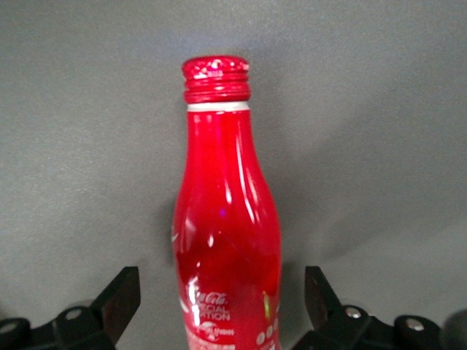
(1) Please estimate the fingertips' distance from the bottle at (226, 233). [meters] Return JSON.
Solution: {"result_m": 0.042}
